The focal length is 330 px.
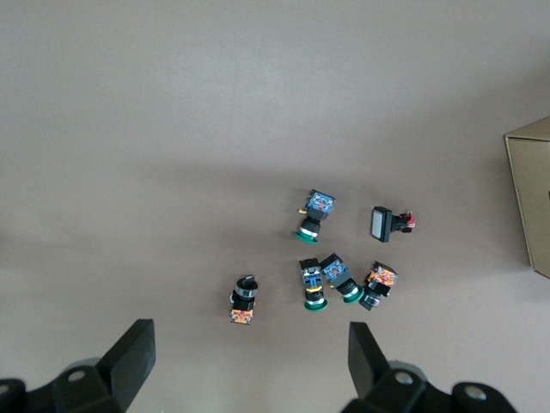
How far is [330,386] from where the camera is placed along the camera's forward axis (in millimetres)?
612

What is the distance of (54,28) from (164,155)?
0.215 m

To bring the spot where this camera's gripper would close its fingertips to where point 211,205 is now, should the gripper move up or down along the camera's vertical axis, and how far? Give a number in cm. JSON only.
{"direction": "up", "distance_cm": 6.4}

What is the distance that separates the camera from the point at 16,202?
0.494 meters

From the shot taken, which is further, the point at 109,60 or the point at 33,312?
the point at 33,312

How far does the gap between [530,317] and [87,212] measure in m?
0.783

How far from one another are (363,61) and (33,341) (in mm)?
692

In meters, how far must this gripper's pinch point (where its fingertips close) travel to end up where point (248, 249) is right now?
0.374

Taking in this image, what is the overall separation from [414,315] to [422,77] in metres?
0.395

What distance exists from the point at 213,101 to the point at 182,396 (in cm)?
51.6

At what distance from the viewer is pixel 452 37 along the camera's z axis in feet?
1.559

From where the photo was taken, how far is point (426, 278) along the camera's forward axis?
56.8cm

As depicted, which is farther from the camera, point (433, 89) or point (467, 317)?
point (467, 317)

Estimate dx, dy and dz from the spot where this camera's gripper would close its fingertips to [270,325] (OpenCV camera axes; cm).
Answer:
(-0.1, 14.3, 40.9)

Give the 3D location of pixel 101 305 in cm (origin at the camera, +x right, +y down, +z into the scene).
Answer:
(-29.0, 16.0, 54.5)

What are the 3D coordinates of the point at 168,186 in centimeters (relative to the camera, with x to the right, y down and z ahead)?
(-16.4, -3.3, 50.3)

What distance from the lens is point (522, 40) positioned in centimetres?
48.2

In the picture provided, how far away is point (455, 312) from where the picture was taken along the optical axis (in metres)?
0.589

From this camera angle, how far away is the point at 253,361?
0.589 m

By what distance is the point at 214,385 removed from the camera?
597mm

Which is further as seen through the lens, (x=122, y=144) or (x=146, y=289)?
(x=146, y=289)

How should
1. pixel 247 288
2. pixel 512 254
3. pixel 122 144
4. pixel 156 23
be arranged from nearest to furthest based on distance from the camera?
pixel 156 23 → pixel 122 144 → pixel 247 288 → pixel 512 254

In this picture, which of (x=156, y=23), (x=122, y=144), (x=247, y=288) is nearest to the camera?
(x=156, y=23)

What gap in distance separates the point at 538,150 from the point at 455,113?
0.120 meters

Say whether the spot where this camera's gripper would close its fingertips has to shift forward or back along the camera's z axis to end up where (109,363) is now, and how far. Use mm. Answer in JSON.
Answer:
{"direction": "back", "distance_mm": 50}

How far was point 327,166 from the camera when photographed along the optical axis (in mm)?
510

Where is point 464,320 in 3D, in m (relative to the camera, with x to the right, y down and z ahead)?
(0.337, 0.203, 0.594)
